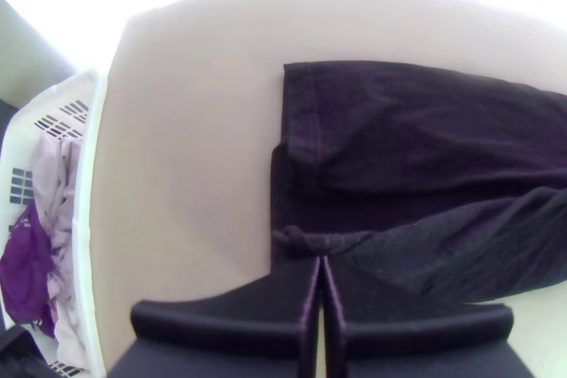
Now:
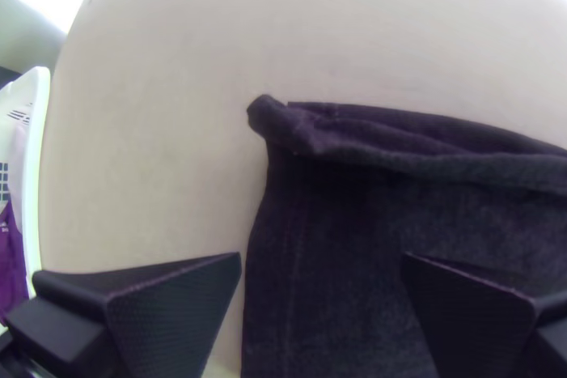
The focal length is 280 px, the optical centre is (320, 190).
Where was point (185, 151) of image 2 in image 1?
[227, 96]
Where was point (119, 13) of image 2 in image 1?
[165, 31]
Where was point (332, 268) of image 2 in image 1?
[316, 132]
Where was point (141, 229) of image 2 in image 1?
[196, 144]
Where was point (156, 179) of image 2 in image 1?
[208, 113]
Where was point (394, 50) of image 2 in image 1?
[334, 38]
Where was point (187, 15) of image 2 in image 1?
[218, 31]
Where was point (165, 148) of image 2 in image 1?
[214, 97]
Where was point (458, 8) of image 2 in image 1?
[369, 13]
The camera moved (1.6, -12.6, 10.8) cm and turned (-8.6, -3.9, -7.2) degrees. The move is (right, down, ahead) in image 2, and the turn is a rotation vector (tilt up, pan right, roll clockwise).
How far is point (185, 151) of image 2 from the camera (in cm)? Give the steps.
Match in image 1: (227, 96)
Lens distortion: too large to triangulate
Estimated depth ≈ 15.1 cm
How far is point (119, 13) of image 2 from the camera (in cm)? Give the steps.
Match in image 1: (165, 31)
Lens distortion: too large to triangulate
Estimated depth ≈ 15.9 cm
